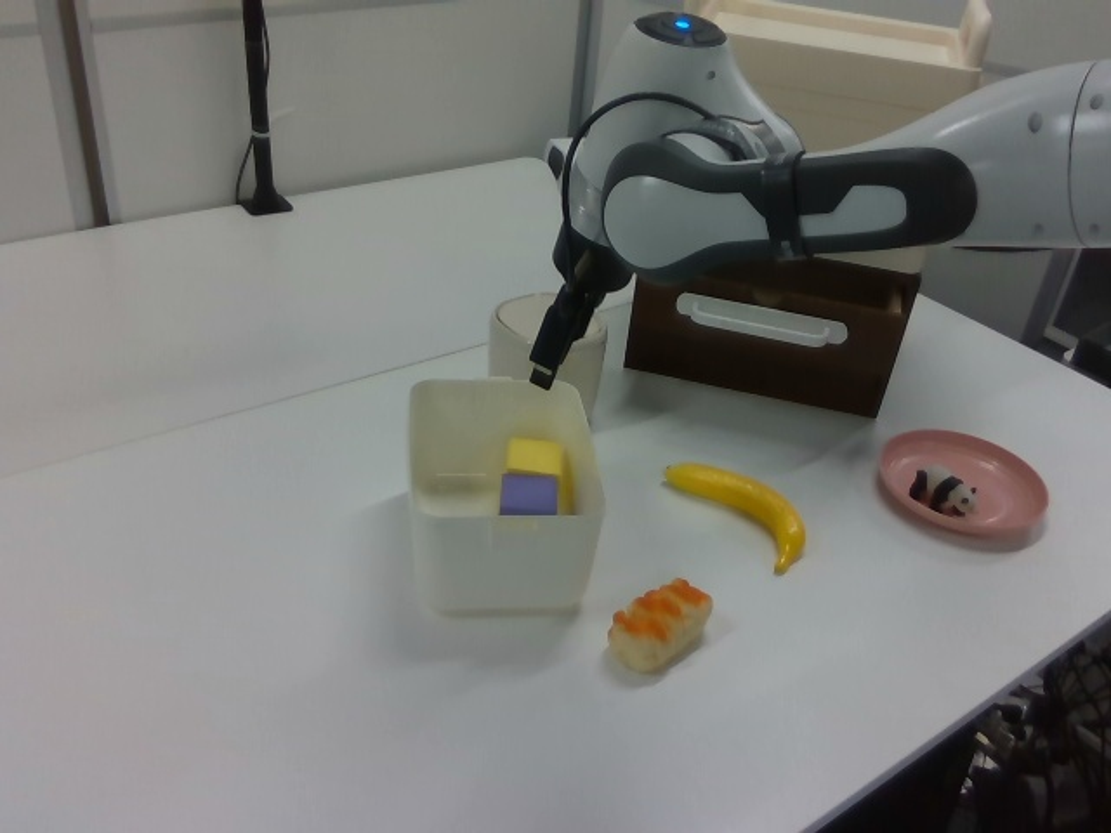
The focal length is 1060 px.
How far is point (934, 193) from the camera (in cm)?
62.0
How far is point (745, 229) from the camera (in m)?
0.688
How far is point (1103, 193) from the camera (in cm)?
59.3
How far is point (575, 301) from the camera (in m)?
0.926
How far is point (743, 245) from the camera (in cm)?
69.5
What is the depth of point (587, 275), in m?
0.904
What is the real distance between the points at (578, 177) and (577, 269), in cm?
8.4
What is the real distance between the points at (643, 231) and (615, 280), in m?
0.192
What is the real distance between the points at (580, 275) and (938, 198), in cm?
35.0
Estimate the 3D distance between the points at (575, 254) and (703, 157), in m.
0.207
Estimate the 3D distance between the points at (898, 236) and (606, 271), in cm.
30.6
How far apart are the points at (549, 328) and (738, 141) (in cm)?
24.5
